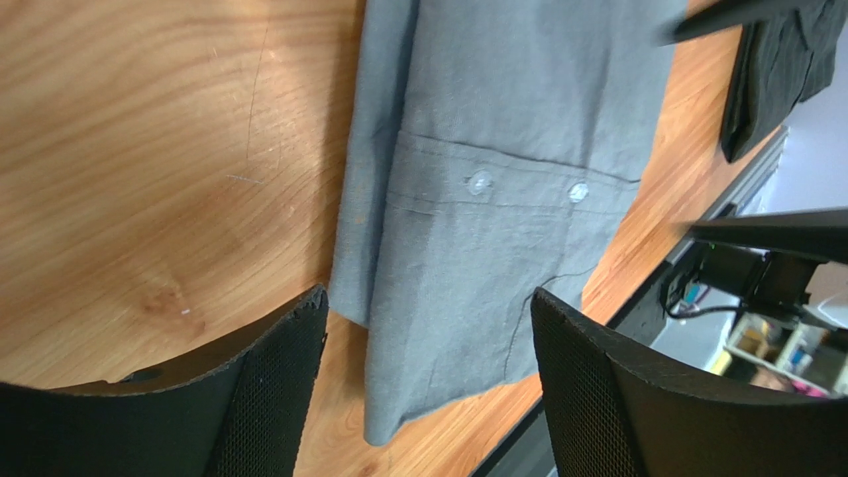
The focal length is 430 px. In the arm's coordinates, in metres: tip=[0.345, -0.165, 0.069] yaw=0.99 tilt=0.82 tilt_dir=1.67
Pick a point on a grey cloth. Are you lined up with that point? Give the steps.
Grey cloth: at (501, 140)
Going straight down, the gripper lands at: (350, 248)
Error right in the image ≈ 0.067 m
Error up in the image ≈ 0.044 m
Image right, in the arm's axes = (cos(yaw), sin(yaw)) = (cos(0.99), sin(0.99)) = (0.549, 0.836)
Image up, in the arm's axes = (-sin(yaw), cos(yaw)) = (-0.836, 0.549)
Move = error right · image right + error up · image up = 0.067 · (0.549, 0.836) + 0.044 · (-0.836, 0.549) = (0.000, 0.080) m
Target = tip + move = (0.345, -0.165) + (0.000, 0.080) = (0.345, -0.085) m
Length of the move = √(0.000² + 0.080²) = 0.080 m
Lined up (within 0.02 m)? 0.080 ≥ 0.02, so no
